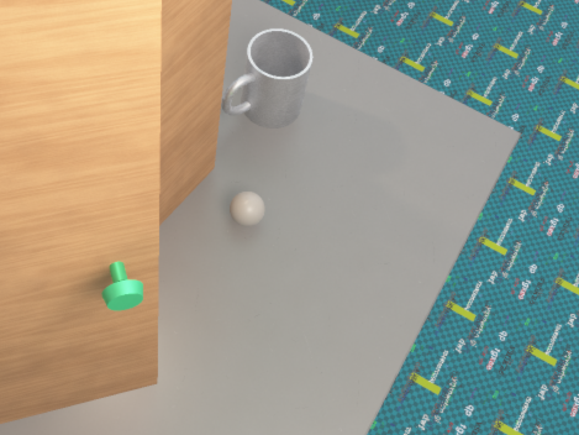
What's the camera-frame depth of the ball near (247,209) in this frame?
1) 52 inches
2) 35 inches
2

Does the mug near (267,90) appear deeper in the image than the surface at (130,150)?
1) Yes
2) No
1

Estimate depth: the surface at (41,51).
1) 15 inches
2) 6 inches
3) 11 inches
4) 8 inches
1

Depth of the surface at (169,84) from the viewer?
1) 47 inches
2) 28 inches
2

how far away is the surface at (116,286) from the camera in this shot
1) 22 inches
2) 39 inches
1

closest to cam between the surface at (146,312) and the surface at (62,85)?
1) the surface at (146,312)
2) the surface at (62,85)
2

